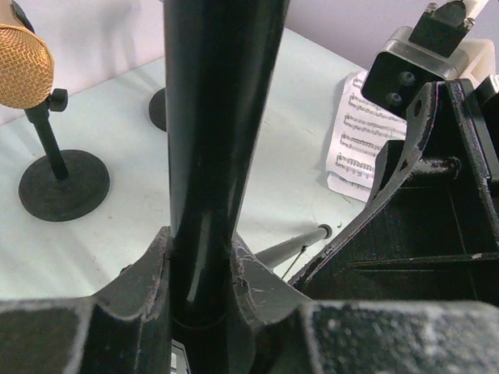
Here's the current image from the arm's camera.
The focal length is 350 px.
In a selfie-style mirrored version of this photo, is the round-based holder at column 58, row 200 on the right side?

yes

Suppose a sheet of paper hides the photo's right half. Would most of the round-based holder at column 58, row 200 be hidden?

no

